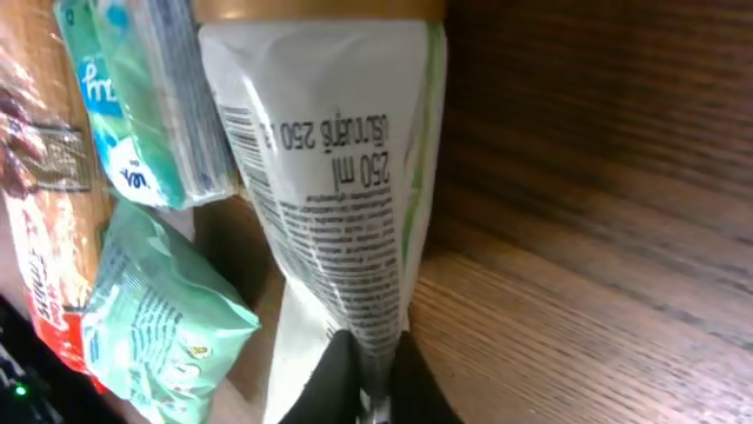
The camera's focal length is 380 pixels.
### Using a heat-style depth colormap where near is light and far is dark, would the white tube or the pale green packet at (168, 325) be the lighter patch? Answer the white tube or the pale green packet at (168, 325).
the white tube

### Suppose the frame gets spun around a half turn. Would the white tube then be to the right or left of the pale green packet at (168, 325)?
left

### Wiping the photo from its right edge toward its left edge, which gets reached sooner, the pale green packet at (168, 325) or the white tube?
the white tube

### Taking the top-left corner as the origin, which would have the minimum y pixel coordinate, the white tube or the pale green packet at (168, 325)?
the white tube

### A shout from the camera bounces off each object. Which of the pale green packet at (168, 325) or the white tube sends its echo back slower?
the pale green packet

